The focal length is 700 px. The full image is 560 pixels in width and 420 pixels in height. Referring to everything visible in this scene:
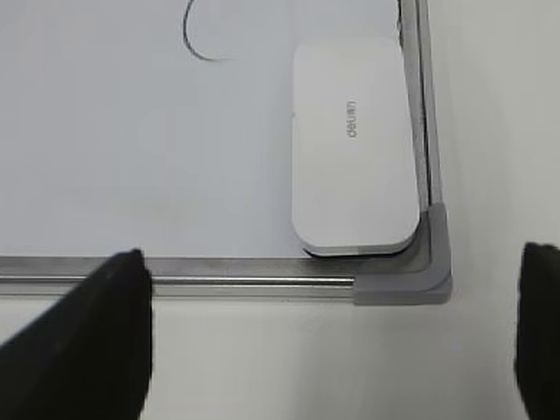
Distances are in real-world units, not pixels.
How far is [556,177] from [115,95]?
257mm

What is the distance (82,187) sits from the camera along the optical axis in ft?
1.286

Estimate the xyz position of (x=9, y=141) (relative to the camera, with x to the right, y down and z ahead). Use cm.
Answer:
(-15.3, -4.0, 41.3)

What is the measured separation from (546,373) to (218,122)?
0.318 m

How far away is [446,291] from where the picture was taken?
1.113 ft

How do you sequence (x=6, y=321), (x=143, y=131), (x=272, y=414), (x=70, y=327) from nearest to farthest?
(x=70, y=327)
(x=272, y=414)
(x=6, y=321)
(x=143, y=131)

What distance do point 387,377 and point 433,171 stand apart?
0.112 metres

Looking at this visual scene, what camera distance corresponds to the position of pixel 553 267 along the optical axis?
4.22 inches

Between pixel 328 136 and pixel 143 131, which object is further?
pixel 143 131

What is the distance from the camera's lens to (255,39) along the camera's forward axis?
437 millimetres

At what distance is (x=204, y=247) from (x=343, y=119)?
0.321 ft

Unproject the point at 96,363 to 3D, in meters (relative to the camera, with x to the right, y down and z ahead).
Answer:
(-0.024, 0.020, 0.098)

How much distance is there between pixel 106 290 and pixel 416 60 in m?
0.338

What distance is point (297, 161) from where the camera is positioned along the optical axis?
35.5cm

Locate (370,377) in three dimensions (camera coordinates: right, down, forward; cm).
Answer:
(4.2, 7.7, 33.0)

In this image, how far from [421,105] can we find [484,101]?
39 millimetres

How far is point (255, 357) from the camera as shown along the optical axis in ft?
1.115

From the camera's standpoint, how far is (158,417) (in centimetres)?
33.1

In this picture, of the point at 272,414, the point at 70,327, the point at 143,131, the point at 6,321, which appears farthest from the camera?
the point at 143,131

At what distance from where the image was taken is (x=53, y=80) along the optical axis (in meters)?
0.433

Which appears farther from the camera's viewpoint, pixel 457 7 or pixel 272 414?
pixel 457 7

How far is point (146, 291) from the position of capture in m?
0.121
